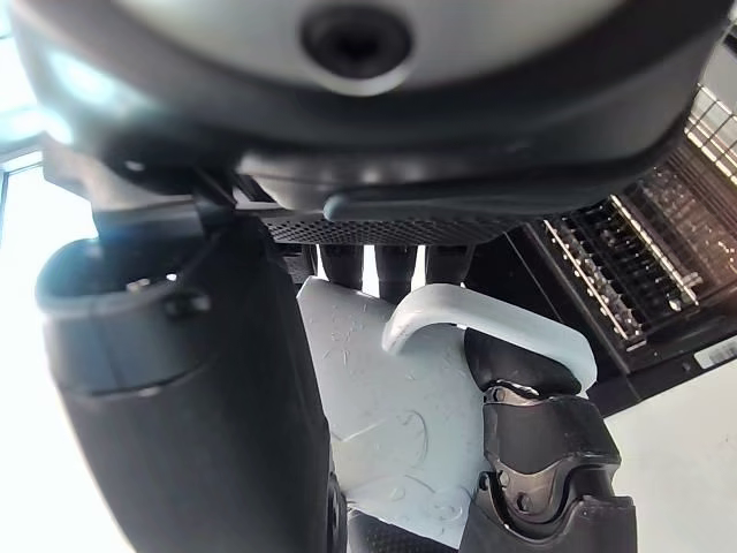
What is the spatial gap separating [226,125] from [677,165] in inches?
26.42

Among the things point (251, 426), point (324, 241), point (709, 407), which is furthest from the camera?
point (709, 407)

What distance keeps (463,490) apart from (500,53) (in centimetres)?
12.5

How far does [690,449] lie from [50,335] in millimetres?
444

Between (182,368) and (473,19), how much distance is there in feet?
0.20

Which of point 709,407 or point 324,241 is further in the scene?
point 709,407

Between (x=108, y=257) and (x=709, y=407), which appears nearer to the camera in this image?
(x=108, y=257)

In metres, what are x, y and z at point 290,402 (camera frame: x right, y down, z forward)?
(-0.016, 0.023, 0.071)

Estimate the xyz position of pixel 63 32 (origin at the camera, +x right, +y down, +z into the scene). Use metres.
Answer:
(-0.036, -0.030, 0.040)

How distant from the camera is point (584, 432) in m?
0.12

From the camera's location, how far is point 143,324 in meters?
0.05

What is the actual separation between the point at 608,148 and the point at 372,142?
0.04m

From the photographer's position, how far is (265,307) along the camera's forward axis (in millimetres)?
65

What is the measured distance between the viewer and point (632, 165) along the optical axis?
56mm

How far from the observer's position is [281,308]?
0.227ft

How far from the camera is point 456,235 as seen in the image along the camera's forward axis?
84 millimetres

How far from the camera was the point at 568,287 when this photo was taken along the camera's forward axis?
0.41 m

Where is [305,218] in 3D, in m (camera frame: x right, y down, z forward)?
(-0.014, -0.015, 0.075)

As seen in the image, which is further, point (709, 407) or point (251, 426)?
point (709, 407)

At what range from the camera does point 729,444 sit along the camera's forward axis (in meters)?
0.31

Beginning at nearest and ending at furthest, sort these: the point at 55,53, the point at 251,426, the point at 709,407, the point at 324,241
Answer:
the point at 55,53 → the point at 251,426 → the point at 324,241 → the point at 709,407

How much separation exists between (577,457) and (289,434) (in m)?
0.10

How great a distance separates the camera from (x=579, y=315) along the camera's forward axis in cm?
38.8
